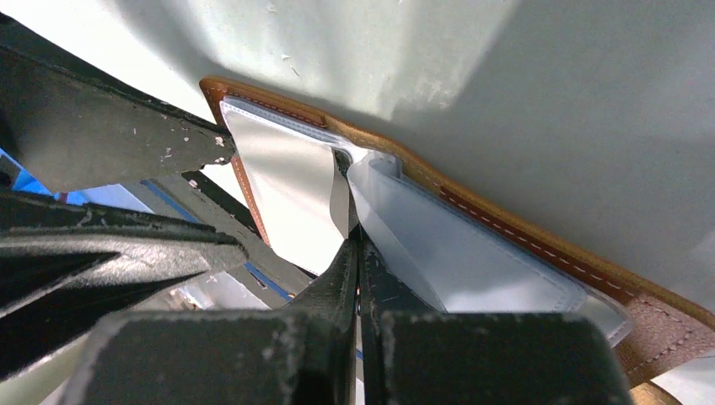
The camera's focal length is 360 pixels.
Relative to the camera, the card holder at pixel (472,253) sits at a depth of 0.099 m.
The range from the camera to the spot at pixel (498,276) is 0.098 m.
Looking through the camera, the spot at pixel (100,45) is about 0.172 m away.
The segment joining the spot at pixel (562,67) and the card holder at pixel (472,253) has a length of 0.051 m.
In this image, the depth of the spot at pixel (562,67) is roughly 0.066 m.
